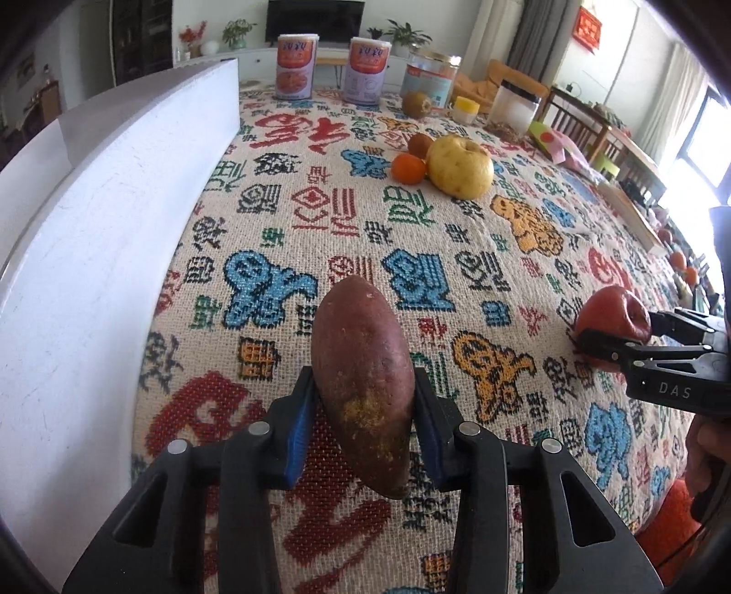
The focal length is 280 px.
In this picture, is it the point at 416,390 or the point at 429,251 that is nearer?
the point at 416,390

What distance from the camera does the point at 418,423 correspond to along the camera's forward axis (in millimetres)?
94

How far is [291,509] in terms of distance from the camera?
0.327ft

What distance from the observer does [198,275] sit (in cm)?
15.9

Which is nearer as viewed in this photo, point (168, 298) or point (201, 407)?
point (201, 407)

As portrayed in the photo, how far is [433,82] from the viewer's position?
34.5cm

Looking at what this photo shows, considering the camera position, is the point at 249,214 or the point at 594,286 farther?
the point at 594,286

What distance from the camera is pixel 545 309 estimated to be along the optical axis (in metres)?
0.190

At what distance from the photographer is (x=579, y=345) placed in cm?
16.1

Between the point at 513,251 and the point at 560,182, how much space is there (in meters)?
0.304

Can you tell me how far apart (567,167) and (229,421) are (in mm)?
691

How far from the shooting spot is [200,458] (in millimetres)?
64

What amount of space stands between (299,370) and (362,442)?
0.059m

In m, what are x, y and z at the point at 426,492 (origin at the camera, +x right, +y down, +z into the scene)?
(0.031, 0.092, 0.112)

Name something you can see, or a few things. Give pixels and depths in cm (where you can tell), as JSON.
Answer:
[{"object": "kiwi", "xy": [419, 144], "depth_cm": 27.4}, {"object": "plastic container", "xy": [514, 108], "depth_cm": 37.4}, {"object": "white box wall", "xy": [92, 229]}, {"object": "small yellow-lidded jar", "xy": [466, 108], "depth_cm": 39.4}, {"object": "yellow apple", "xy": [460, 167], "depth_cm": 21.8}, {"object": "clear jar", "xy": [430, 78]}]

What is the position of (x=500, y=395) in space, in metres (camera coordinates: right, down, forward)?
(0.083, 0.055, 0.147)

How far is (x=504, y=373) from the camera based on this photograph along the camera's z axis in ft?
0.508

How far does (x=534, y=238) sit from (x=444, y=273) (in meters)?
0.132
